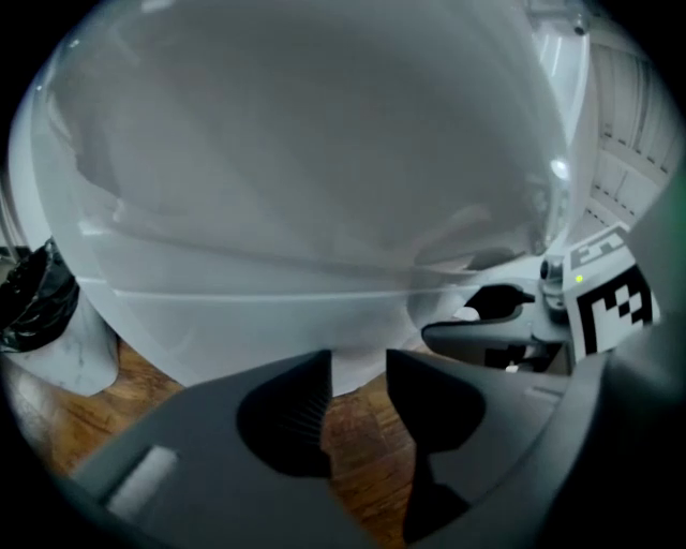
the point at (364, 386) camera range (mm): 358
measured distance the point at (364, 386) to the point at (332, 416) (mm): 109
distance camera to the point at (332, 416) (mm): 286
